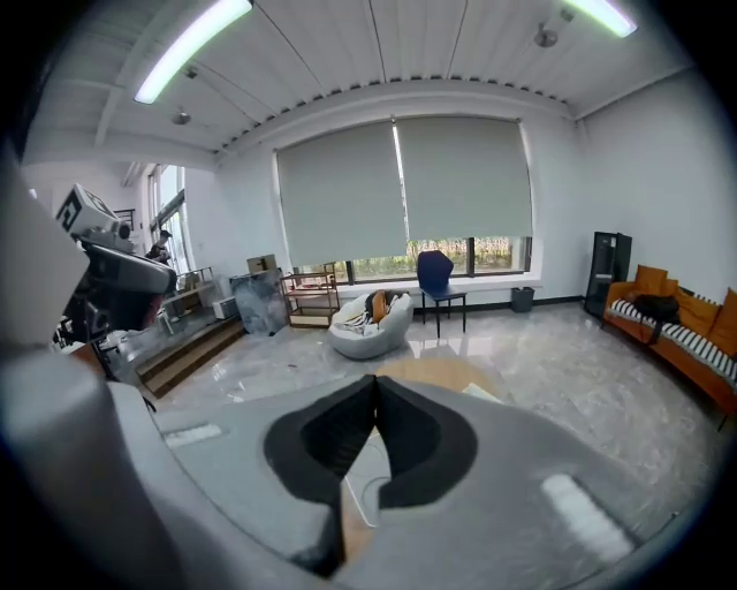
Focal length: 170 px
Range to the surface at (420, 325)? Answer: 2.023 meters
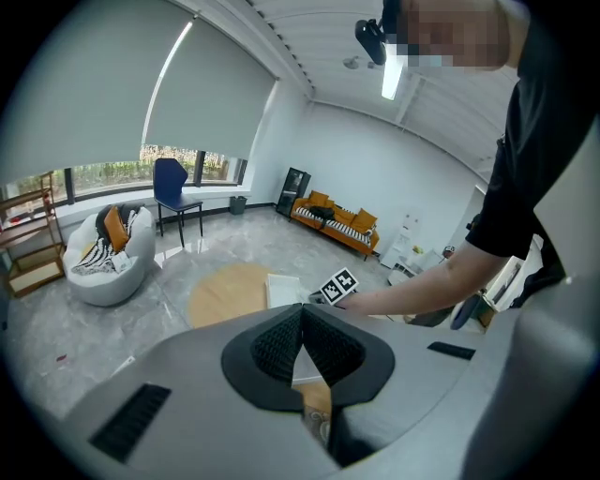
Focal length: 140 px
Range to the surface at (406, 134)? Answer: 2.130 meters
